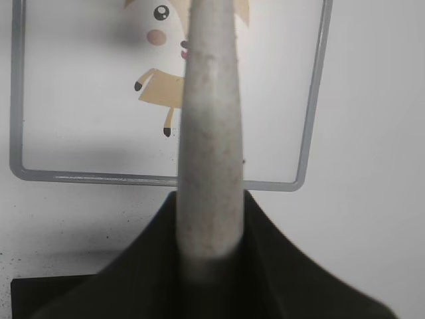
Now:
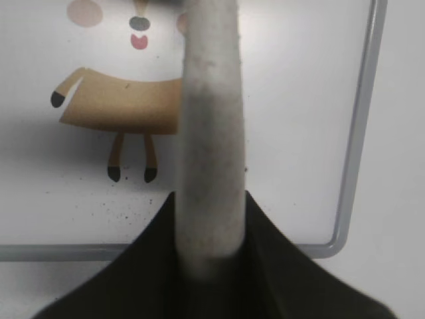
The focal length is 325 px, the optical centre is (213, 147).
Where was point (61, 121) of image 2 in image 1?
[139, 99]
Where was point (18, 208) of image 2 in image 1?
[110, 151]
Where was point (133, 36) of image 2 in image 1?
[182, 51]
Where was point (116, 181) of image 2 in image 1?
[168, 136]
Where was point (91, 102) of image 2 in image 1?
[157, 88]
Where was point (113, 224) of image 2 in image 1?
[165, 163]
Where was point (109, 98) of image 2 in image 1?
[167, 86]
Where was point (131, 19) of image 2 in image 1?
[181, 42]
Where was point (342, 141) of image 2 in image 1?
[301, 116]
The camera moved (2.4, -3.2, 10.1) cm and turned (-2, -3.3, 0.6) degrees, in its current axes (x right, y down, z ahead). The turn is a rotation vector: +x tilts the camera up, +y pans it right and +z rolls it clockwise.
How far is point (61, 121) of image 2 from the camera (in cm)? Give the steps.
Same point in image 1: (139, 99)
Lens distortion: small
Corrected for the turn = (139, 99) rotated by (2, 3.3, -0.6) degrees = (158, 89)
Parallax in x = 158 - 61 = 97 px
Pixels from centre = 158 - 213 = -55 px
Depth = (focal length * move right - pixels from centre * move ahead) / parallax = (325 * 2.4 - (-55) * 10.1) / 97 = (780 - (-555.5)) / 97 = 1335.5 / 97 = 13.8 cm
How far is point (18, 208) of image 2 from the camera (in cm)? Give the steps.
Same point in image 1: (110, 151)
Lens distortion: small
Corrected for the turn = (110, 151) rotated by (2, 3.3, -0.6) degrees = (130, 141)
Parallax in x = 130 - 18 = 112 px
Pixels from centre = 130 - 213 = -83 px
Depth = (focal length * move right - pixels from centre * move ahead) / parallax = (325 * 2.4 - (-83) * 10.1) / 112 = (780 - (-838.3)) / 112 = 1618.3 / 112 = 14.4 cm
